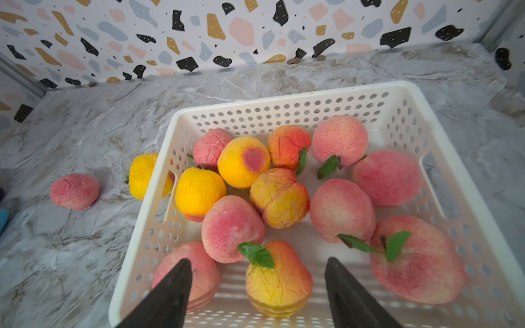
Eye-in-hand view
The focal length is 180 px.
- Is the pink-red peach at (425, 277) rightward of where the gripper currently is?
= yes
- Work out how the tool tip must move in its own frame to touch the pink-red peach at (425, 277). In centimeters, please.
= 14.1 to the right; 6.3 down; 3.8 forward
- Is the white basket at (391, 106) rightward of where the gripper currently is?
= yes
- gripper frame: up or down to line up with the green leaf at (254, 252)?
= down
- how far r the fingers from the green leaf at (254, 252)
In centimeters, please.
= 10.6
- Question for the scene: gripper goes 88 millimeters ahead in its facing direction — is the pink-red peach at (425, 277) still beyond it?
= no
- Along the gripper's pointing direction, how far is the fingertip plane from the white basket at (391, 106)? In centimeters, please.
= 20.3
